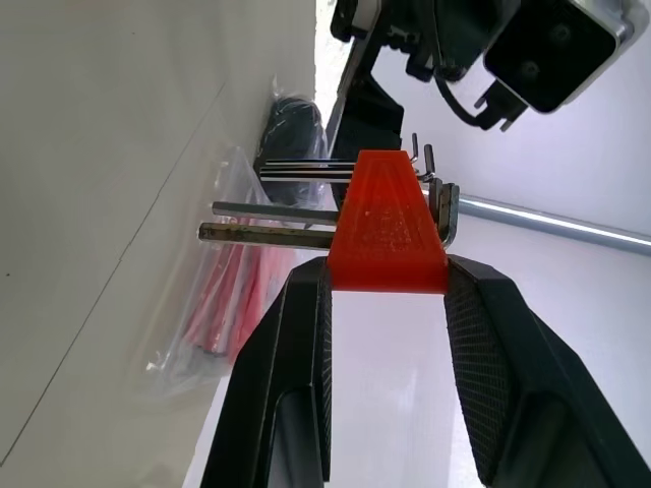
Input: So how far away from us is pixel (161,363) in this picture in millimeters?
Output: 311 mm
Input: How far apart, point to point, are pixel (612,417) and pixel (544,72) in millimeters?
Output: 152 mm
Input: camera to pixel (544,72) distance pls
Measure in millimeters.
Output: 165 mm
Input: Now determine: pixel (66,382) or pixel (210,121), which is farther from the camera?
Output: pixel (210,121)
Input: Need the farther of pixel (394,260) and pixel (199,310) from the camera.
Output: pixel (199,310)
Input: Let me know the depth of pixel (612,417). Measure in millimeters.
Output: 58 mm
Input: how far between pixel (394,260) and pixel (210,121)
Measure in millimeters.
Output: 262 mm
